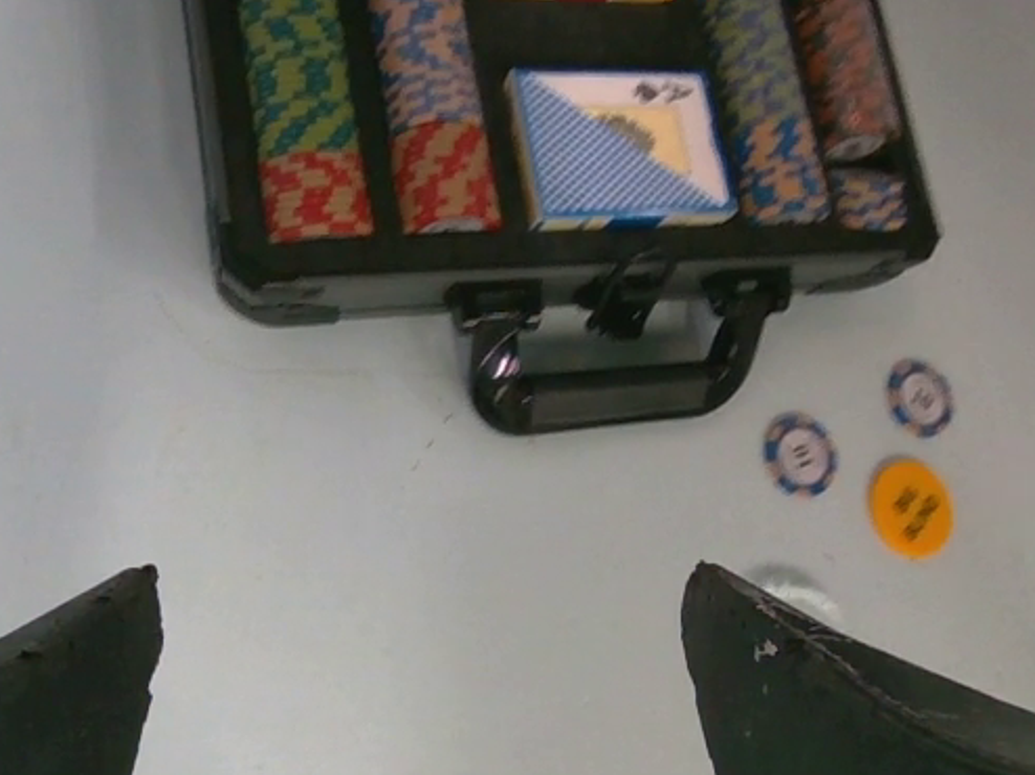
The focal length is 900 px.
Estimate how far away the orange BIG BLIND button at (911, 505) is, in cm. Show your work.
Physical size ~ 5.0 cm
Opposite edges: (911, 459), (911, 558)
Size in pixels = 558 - 459 = 99 px
Distance = focal length * physical size / size in pixels = 900 * 5.0 / 99 = 45.5 cm
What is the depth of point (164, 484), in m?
0.354
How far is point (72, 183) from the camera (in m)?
0.364
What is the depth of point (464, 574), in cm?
38.2
